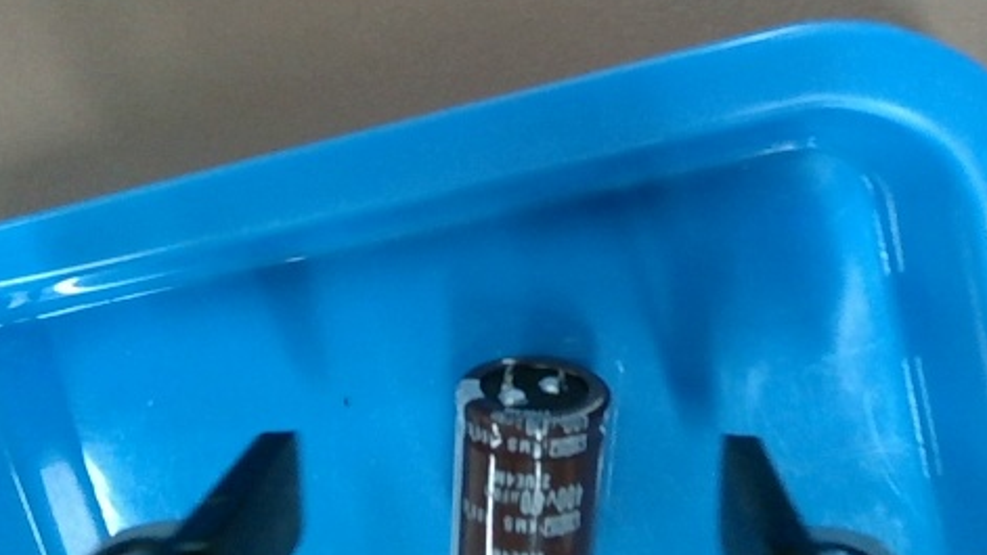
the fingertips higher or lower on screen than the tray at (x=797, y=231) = lower
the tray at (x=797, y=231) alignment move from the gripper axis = 5.7 cm right, 5.3 cm up
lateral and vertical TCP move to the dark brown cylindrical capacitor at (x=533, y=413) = 0.5 cm right, 2.1 cm up
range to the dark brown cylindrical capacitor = 14.9 cm
